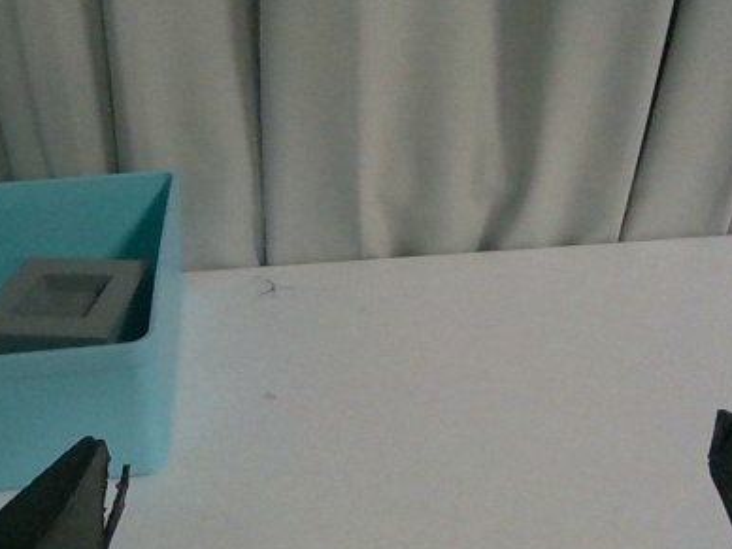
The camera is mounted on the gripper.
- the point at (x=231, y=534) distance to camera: 0.41 metres
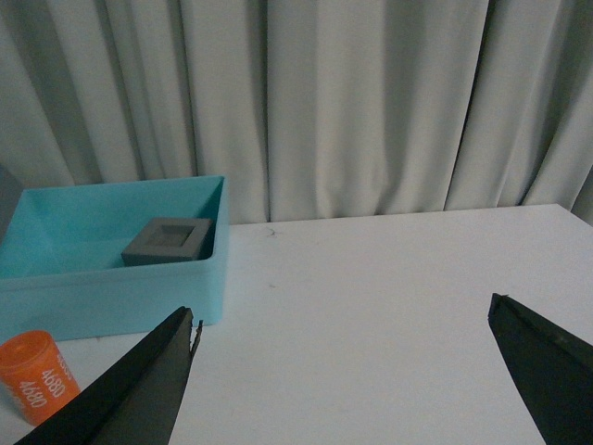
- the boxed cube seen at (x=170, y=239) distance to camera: 0.48 metres
